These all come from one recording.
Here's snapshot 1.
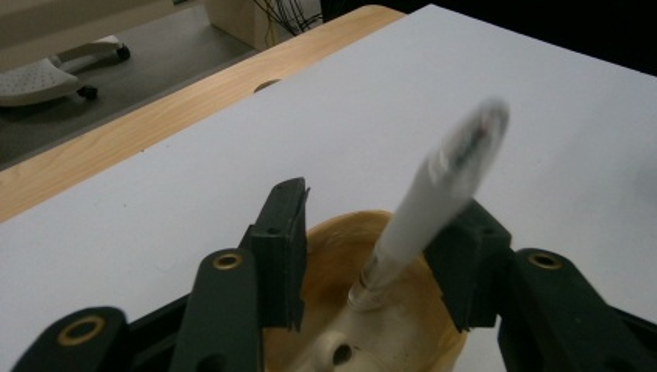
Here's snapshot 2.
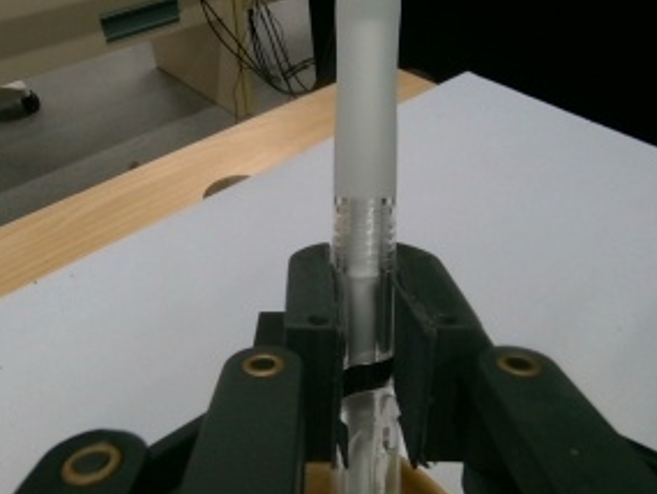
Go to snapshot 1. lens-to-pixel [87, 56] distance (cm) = 165.7
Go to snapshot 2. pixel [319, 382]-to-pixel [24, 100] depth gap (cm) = 155.2
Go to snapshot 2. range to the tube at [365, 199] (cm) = 9.5
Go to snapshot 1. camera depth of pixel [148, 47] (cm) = 170.5
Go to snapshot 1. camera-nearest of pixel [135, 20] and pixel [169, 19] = pixel [135, 20]
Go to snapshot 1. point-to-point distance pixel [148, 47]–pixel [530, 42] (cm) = 184.0
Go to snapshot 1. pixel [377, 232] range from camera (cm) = 13.6
